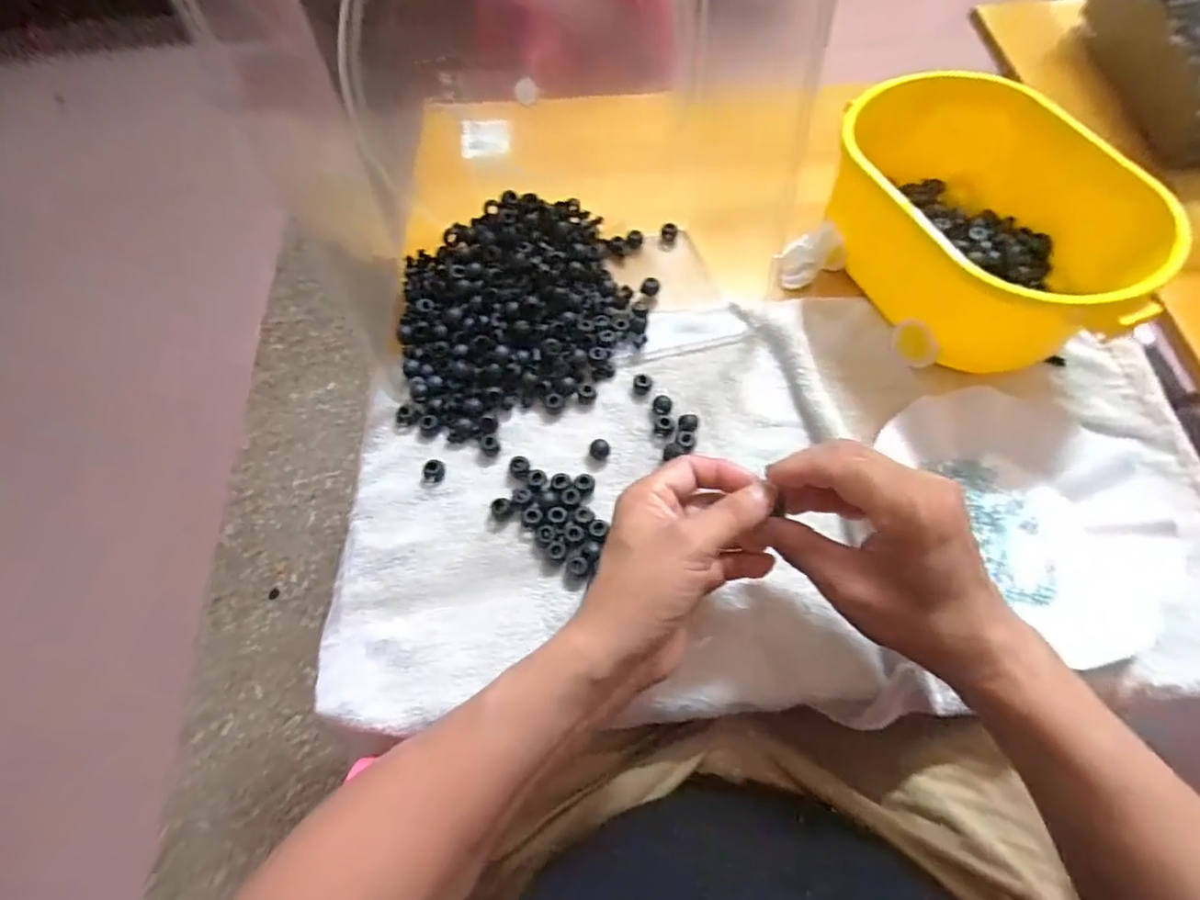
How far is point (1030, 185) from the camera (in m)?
0.39
